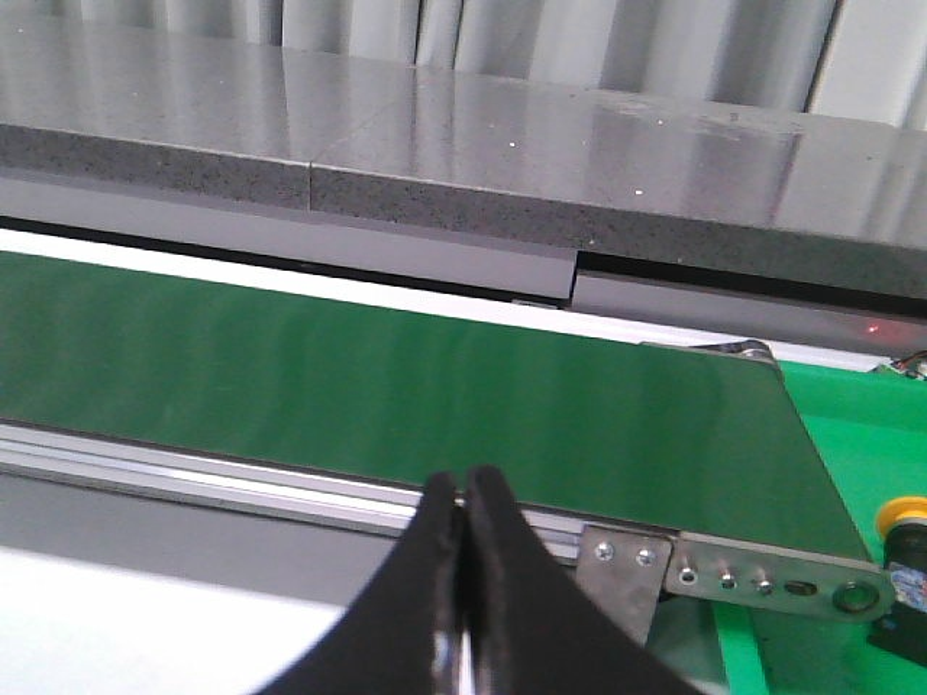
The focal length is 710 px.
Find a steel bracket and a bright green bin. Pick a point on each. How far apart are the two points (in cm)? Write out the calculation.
Steel bracket: pixel (753, 581), depth: about 27.0 cm
Bright green bin: pixel (855, 479), depth: about 42.7 cm
Offset in the image plane: about 12.5 cm
Depth offset = 42.7 - 27.0 = 15.7 cm
Straight-line distance = sqrt(offset in the image plane^2 + depth offset^2) = sqrt(12.5^2 + 15.7^2) = 20.1 cm
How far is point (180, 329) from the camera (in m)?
0.369
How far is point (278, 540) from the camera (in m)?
0.342
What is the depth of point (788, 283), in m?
0.573
